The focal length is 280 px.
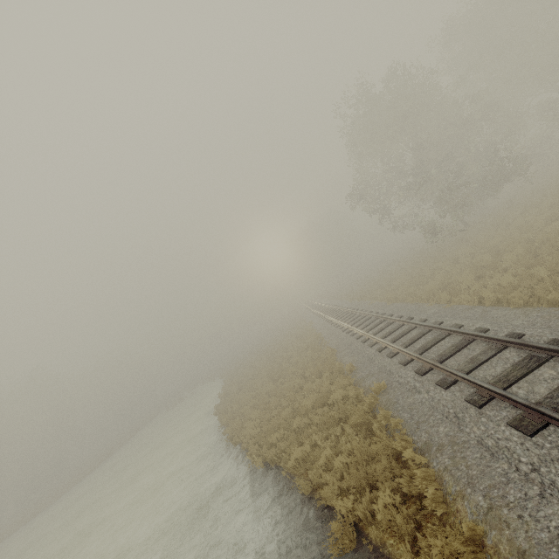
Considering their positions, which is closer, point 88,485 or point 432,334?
point 432,334

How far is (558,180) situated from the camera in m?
23.4

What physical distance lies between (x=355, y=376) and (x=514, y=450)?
7335 millimetres

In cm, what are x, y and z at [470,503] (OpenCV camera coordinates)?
(312, 366, 457)

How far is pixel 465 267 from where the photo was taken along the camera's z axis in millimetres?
16906

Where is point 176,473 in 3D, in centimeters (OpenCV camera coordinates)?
(-620, 1173, 1688)

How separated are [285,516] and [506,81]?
1365 inches

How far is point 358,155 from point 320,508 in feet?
109

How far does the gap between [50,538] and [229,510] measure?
77.8 feet

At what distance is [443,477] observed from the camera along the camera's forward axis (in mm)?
5309

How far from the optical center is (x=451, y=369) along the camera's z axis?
739 centimetres

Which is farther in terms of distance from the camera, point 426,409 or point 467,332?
point 467,332

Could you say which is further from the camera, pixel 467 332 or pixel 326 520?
pixel 467 332

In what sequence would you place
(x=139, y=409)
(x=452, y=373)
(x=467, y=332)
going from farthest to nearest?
(x=139, y=409) → (x=467, y=332) → (x=452, y=373)

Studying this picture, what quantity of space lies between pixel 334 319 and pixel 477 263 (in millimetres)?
11839

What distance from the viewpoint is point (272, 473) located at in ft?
32.7

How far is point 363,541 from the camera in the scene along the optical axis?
557 centimetres

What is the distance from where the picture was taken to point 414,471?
5500 mm

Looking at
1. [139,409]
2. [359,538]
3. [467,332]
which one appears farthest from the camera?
[139,409]

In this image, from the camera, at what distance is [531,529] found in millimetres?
3740

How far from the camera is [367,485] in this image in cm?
659
